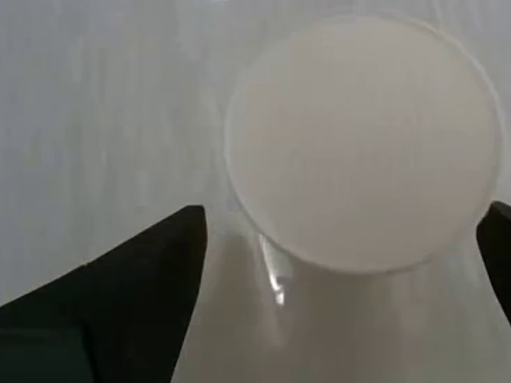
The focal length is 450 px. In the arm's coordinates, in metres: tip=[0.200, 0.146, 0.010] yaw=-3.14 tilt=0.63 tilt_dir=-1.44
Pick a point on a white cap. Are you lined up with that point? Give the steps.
White cap: pixel (366, 144)
Going straight down, the gripper lands at: (353, 228)
Error right in the picture ≈ 0.002 m
Error up in the picture ≈ 0.011 m
Picture right, in the arm's axes = (cos(yaw), sin(yaw)) = (cos(-3.14), sin(-3.14)) = (-1.000, -0.002)
Picture up, in the arm's axes = (-sin(yaw), cos(yaw)) = (0.002, -1.000)
Move = error right · picture right + error up · picture up = 0.002 · (-1.000, -0.002) + 0.011 · (0.002, -1.000) = (-0.002, -0.011) m
Goal = tip + move = (0.200, 0.146) + (-0.002, -0.011) = (0.198, 0.135) m
Distance to move = √((-0.002)² + (-0.011)²) = 0.011 m
Lined up (within 0.02 m)? 0.011 < 0.02, so yes
